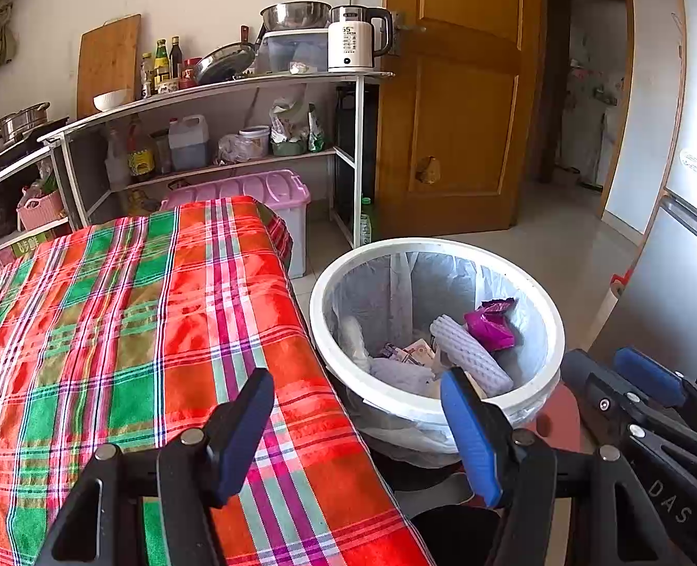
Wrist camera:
From the surface at (x=245, y=67) to the surface at (x=419, y=92) it is 0.64 m.
From the surface at (x=534, y=96) to the surface at (x=552, y=64) it is 1.50 m.
From the surface at (x=361, y=54) to the surface at (x=346, y=199) it is 0.64 m.
The scene depth at the surface at (x=361, y=54) is 0.79 m.
The range from the camera to the surface at (x=346, y=199) is 1.34 m.
From the lens, the surface at (x=356, y=435) is about 0.19 m away.
